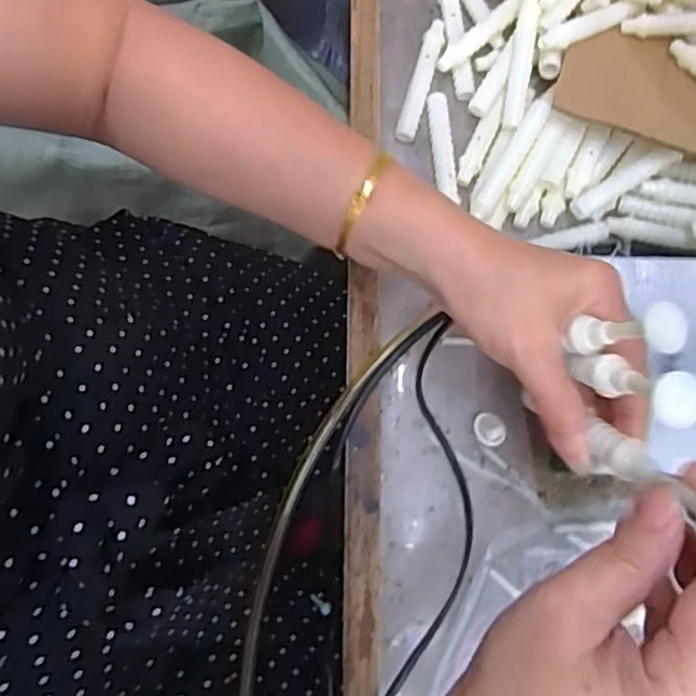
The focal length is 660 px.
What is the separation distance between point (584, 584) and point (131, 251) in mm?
364

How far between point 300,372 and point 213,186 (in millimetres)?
193

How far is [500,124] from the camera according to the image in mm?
423

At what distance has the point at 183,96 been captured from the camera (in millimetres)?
312

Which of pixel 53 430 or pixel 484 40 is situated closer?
pixel 53 430

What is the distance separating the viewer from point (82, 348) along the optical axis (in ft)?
1.120

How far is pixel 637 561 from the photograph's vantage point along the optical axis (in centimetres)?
22.8

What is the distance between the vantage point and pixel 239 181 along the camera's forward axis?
0.331 m

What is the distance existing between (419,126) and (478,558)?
0.903 feet

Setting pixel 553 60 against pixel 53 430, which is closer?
pixel 53 430

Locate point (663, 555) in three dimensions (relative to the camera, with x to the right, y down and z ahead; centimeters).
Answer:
(10.5, 6.6, 22.8)

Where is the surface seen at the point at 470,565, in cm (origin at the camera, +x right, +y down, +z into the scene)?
(7.3, 11.9, 40.7)

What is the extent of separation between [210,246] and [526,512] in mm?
289

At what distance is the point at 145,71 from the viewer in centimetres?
30.8

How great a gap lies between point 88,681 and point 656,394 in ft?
0.951

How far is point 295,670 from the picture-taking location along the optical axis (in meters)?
0.491

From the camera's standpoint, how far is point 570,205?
16.06 inches

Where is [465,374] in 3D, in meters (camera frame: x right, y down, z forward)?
(0.076, 0.012, 0.422)

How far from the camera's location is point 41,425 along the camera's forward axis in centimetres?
31.1

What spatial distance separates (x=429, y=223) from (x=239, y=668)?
0.324 m
